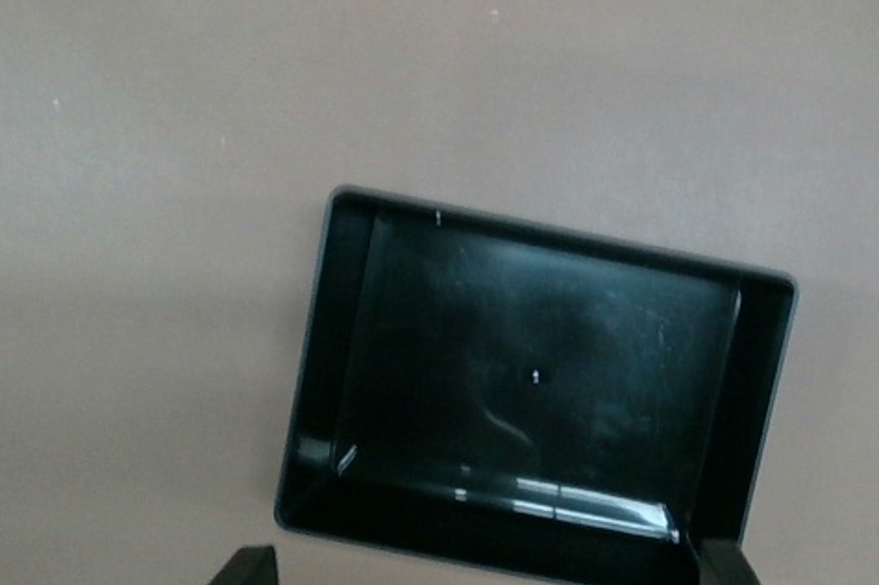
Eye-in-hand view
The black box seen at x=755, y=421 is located 380 millimetres from the end effector's fingertips.
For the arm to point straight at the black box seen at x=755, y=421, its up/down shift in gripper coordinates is 70 millimetres down.
